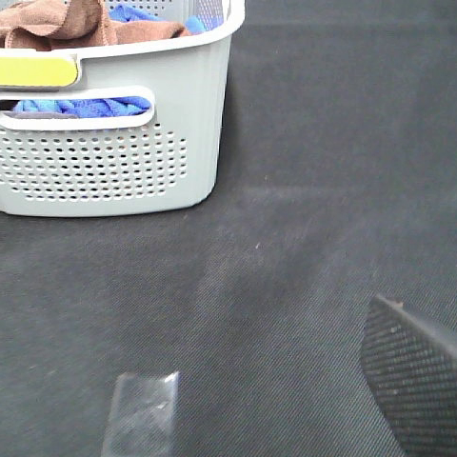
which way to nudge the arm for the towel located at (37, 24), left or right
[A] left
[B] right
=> A
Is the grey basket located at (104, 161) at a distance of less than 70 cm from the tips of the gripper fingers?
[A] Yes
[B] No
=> A
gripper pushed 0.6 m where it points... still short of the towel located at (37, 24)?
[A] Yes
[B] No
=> B
